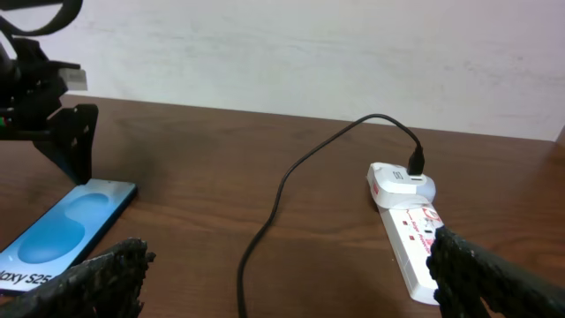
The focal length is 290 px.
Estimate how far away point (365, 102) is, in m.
0.602
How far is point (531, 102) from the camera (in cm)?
58.6
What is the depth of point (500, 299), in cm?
6.6
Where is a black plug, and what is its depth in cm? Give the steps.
Location: (417, 160)
Edge pixels: (413, 175), (420, 145)
Apparent span = √((420 − 413)² + (175 − 145)²) = 31 px
Real span ≈ 4.0 cm
Distance from the camera = focal length × real span ÷ apparent span = 290 × 4.0 ÷ 31 = 37.4 cm
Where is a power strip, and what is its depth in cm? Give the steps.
Location: (403, 193)
Edge pixels: (389, 239), (441, 220)
Apparent span = √((441 − 389)² + (239 − 220)²) = 55 px
Real span ≈ 6.1 cm
Distance from the camera = focal length × real span ÷ apparent span = 290 × 6.1 ÷ 55 = 32.2 cm
